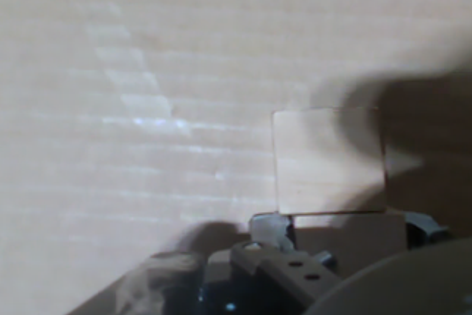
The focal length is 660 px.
Input: Would the pale wooden block at (x=330, y=163) be cut away before the middle if you cropped the photo bit by bit from its right side?
Output: yes
Input: If the camera were level and pointing due north, would the pale wooden block at (x=330, y=163) be toward the west or east?
Output: east
